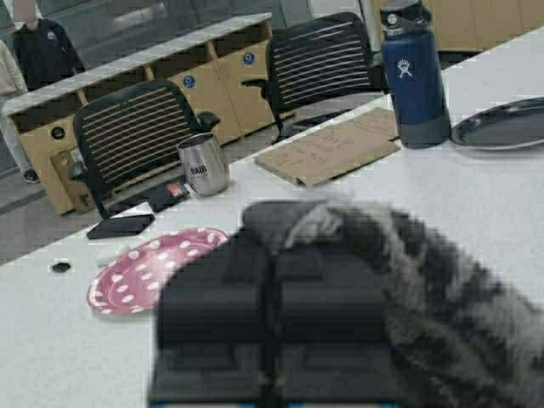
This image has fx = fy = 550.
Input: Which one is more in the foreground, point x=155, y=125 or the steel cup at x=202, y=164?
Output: Closer: the steel cup at x=202, y=164
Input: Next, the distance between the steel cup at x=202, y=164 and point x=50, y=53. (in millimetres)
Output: Somewhere around 3691 millimetres.
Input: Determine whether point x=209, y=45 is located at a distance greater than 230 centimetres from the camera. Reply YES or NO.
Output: YES
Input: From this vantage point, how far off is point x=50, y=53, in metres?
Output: 4.092 metres or so.
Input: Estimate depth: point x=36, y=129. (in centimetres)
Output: Maybe 352.5 centimetres.
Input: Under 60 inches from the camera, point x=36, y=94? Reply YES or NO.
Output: NO
